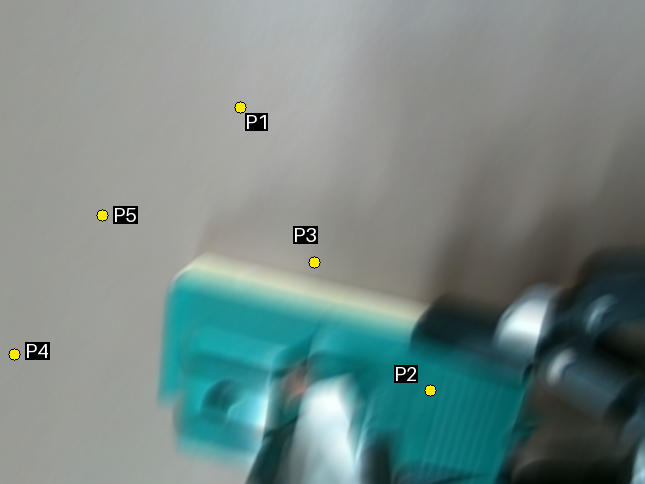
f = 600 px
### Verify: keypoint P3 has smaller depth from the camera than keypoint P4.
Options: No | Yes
Yes

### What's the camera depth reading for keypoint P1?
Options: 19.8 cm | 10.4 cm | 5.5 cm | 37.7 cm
19.8 cm

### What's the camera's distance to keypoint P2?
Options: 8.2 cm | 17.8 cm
17.8 cm

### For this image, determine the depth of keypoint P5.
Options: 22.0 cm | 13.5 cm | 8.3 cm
22.0 cm

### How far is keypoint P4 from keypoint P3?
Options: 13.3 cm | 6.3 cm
13.3 cm

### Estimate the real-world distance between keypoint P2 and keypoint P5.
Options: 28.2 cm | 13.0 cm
13.0 cm

